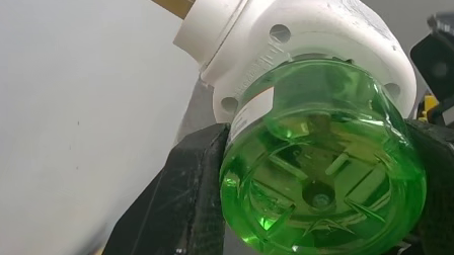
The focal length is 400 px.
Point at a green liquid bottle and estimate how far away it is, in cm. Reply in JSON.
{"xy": [322, 176], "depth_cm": 8.3}
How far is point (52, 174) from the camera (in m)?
0.311
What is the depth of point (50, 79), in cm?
25.8
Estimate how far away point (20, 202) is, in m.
0.283
